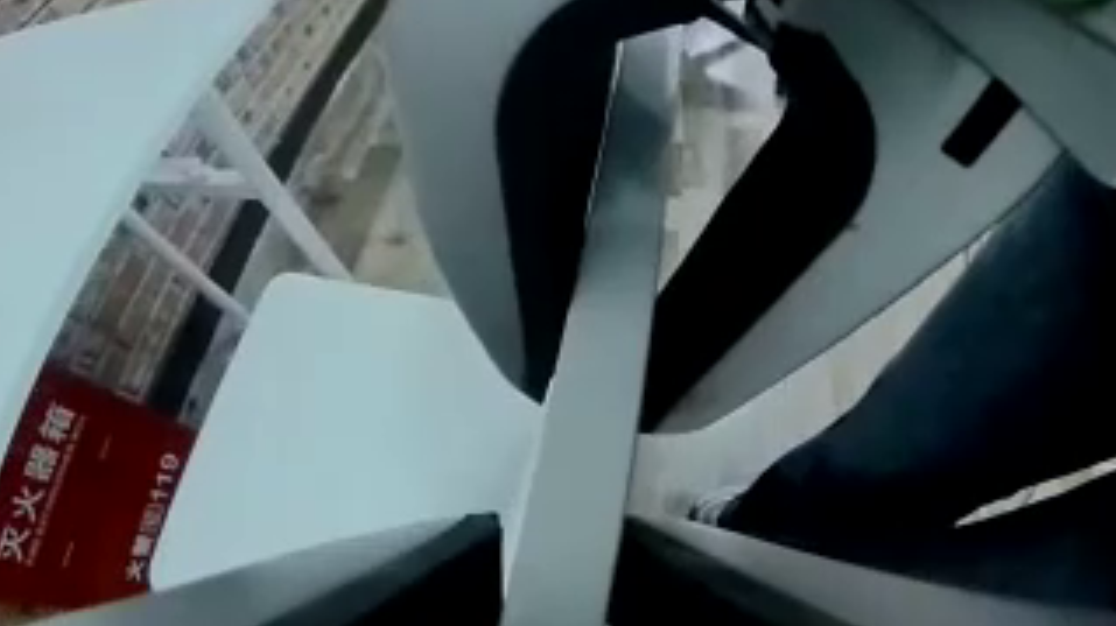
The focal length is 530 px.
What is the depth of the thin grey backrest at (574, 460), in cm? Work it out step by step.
Physical size ≈ 1.4 cm
Opposite edges: (534, 453), (631, 470)
Apparent size = √((631 - 534)² + (470 - 453)²) = 98 px
Depth = focal length · physical size / apparent size = 530 · 1.4 / 98 = 7.6 cm
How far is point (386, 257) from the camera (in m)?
1.145
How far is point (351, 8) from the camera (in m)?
1.480
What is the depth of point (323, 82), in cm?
138.8
